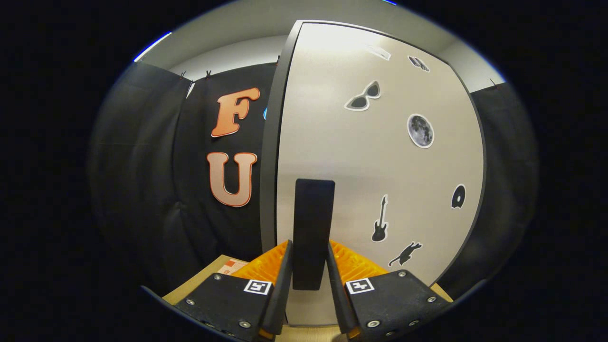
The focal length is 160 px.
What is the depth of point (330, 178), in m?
0.149
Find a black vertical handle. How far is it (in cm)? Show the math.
Pixel: (313, 208)
Endpoints: (293, 233), (329, 236)
Apparent size = √((329 − 293)² + (236 − 233)²) = 36 px
Real size ≈ 2.9 cm
Distance = focal length × real size ÷ apparent size = 160 × 2.9 ÷ 36 = 12.9 cm
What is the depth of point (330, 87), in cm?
14.4
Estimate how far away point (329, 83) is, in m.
0.144
